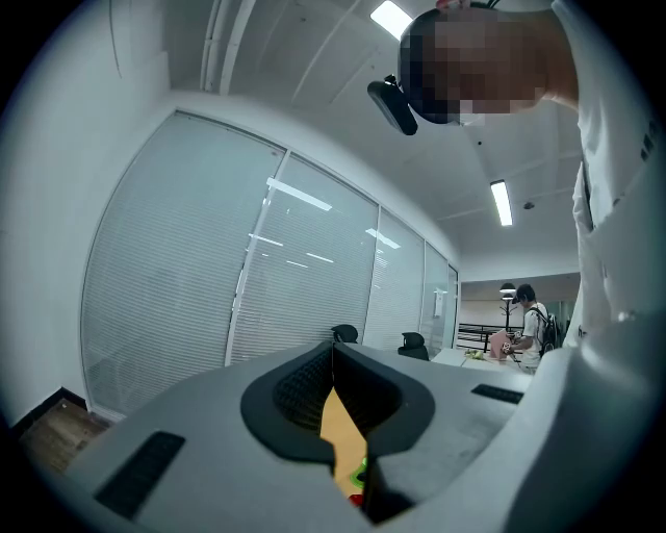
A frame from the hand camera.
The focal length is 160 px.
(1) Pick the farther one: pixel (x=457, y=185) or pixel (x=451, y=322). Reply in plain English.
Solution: Pixel (x=451, y=322) is further away.
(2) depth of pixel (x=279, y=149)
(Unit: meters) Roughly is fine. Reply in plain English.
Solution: It's about 1.1m away.
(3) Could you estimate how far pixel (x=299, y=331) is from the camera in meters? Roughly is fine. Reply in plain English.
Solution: Roughly 1.1m from the viewpoint.
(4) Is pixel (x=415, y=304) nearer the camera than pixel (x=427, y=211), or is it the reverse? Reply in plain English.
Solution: Pixel (x=415, y=304), I think.
